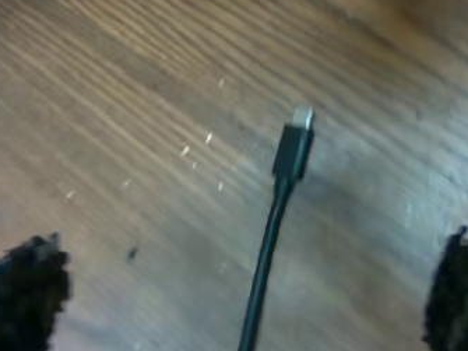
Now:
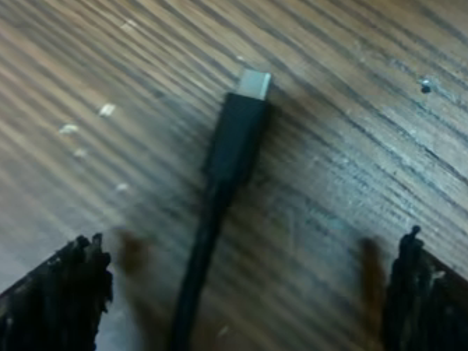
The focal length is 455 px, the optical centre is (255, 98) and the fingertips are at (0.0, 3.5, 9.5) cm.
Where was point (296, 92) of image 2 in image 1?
[333, 123]
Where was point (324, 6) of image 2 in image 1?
[348, 63]
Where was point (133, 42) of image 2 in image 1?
[223, 94]
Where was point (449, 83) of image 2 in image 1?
[435, 112]
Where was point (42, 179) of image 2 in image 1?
[170, 183]
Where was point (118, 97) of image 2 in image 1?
[215, 129]
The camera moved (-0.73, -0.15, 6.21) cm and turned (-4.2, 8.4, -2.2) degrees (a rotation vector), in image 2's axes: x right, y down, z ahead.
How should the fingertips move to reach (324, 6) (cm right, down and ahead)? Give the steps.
Same point in image 1: (348, 63)
Lens distortion: small
Without the rotation = (348, 63) rotated by (4.2, -8.4, 2.2) degrees = (282, 32)
Disparity in x = 282 − 324 = -42 px
Pixels from centre = 282 − 255 = 27 px
Depth = (focal length × move right − pixels from centre × move ahead) ÷ disparity = (455 × (-0.73) − 27 × 6.21) ÷ (-42) = (-332.15 − 167.67) ÷ (-42) = -499.82 ÷ (-42) = 11.9 cm
Right of the camera = (x − centre x) × depth ÷ focal length = (324 − 255) × 11.9 ÷ 455 = 1.8 cm
Down from the camera = (y − centre y) × depth ÷ focal length = (6 − 98) × 11.9 ÷ 455 = -2.4 cm
Offset = (right, down, depth) − fingertips = (1.8, -2.4, 11.9) − (0.0, 3.5, 9.5) = (1.8, -5.9, 2.4) cm
Between the fingers? no
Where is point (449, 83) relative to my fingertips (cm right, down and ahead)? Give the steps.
Same point in image 1: (435, 112)
Lens distortion: small
Without the rotation = (435, 112) rotated by (4.2, -8.4, 2.2) degrees = (362, 84)
Disparity in x = 362 − 449 = -87 px
Pixels from centre = 362 − 255 = 107 px
Depth = (focal length × move right − pixels from centre × move ahead) ÷ disparity = (455 × (-0.73) − 107 × 6.21) ÷ (-87) = (-332.15 − 664.47) ÷ (-87) = -996.62 ÷ (-87) = 11.5 cm
Right of the camera = (x − centre x) × depth ÷ focal length = (449 − 255) × 11.5 ÷ 455 = 4.9 cm
Down from the camera = (y − centre y) × depth ÷ focal length = (83 − 98) × 11.5 ÷ 455 = -0.4 cm
Offset = (right, down, depth) − fingertips = (4.9, -0.4, 11.5) − (0.0, 3.5, 9.5) = (4.9, -3.9, 2.0) cm
Between the fingers? no
